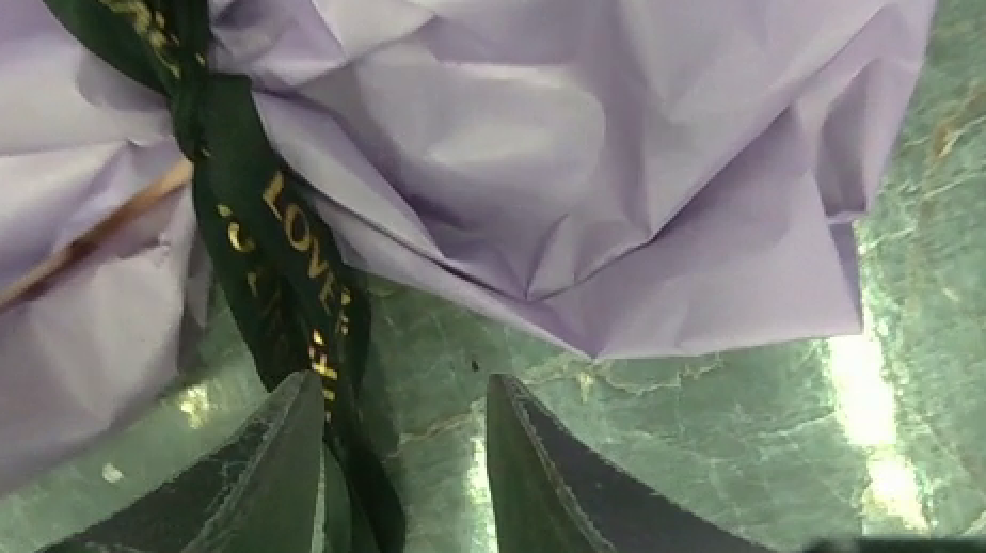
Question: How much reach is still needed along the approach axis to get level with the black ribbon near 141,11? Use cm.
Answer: 6.6 cm.

